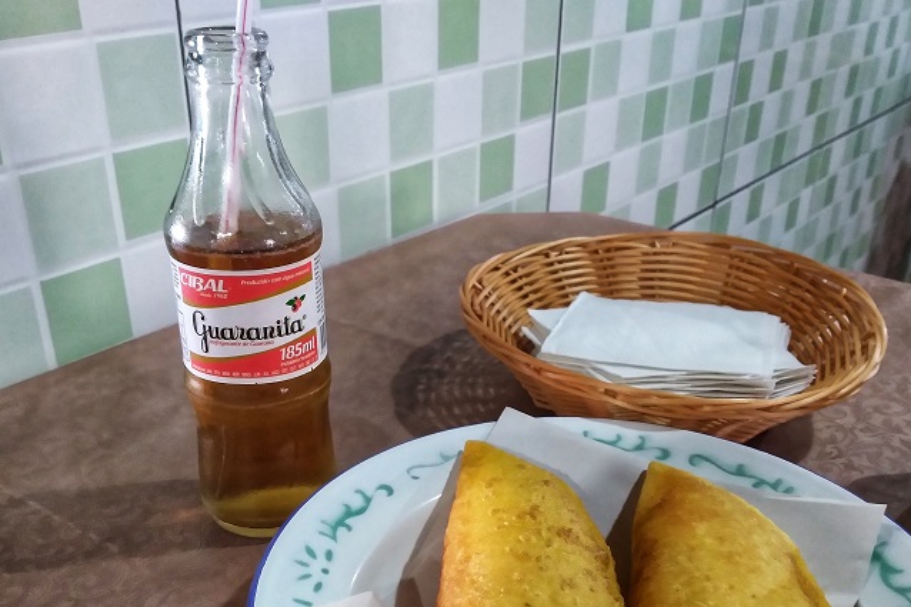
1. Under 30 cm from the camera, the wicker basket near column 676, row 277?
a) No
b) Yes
a
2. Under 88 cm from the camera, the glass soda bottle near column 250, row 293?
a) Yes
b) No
a
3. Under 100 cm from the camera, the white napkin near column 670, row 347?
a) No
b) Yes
b
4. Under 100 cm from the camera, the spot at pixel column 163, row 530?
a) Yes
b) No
a
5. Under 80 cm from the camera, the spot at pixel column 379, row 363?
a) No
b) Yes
b
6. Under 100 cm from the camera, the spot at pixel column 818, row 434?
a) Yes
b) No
a
